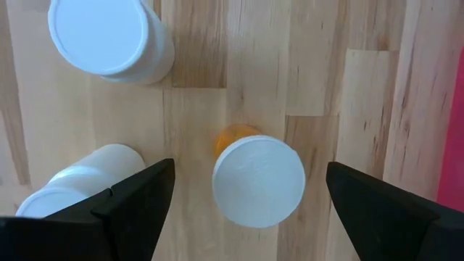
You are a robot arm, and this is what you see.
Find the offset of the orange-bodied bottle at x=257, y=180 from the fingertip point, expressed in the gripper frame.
right: 0.001 m; down: 0.003 m; back: 0.001 m
